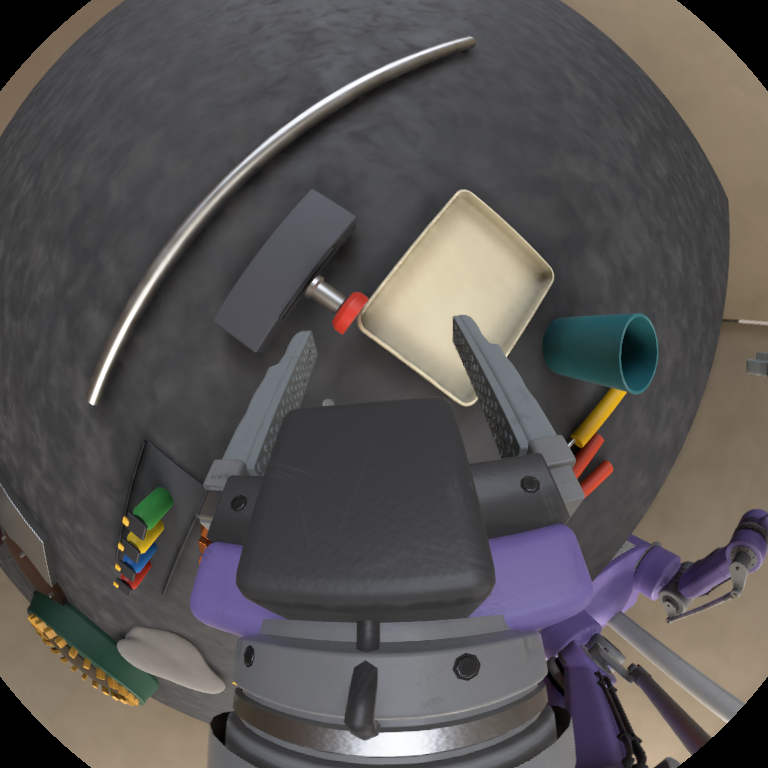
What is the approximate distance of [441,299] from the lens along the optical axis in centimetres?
25.4

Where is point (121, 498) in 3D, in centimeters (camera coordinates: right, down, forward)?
(-33.9, 14.8, 24.6)

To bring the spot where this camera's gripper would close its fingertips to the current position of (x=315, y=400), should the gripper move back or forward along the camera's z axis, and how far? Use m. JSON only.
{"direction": "forward", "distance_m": 0.093}

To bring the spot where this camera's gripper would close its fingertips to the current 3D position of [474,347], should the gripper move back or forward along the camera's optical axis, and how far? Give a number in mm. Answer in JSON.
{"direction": "back", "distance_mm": 39}

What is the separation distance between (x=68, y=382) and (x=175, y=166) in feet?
0.96

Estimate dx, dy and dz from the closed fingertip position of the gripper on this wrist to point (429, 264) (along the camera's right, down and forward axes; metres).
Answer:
(0.042, -0.080, 0.081)

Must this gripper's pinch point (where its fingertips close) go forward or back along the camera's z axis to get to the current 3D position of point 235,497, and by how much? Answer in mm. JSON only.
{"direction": "back", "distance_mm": 105}

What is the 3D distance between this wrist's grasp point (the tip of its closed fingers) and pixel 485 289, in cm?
14.8

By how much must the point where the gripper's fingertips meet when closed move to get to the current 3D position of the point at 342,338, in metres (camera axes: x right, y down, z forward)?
(-0.036, -0.012, 0.087)

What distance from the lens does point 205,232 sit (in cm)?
21.8

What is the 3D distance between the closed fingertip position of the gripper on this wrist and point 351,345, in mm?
93

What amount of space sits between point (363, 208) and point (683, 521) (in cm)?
275.8

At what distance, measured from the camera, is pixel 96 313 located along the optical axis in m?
0.21

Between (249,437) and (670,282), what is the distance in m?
0.60

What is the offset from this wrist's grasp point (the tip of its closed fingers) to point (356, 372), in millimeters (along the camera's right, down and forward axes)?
(-24, 18, 93)

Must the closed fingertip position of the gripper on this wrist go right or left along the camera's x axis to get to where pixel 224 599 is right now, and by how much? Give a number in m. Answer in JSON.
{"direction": "left", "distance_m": 0.030}

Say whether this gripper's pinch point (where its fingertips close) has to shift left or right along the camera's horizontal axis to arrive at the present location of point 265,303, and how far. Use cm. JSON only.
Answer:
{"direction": "left", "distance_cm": 9.4}

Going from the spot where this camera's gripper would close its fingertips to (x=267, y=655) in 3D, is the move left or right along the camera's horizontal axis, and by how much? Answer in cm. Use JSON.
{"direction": "left", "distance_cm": 1.6}

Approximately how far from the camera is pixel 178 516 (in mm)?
255

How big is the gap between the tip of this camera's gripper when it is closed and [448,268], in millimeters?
130
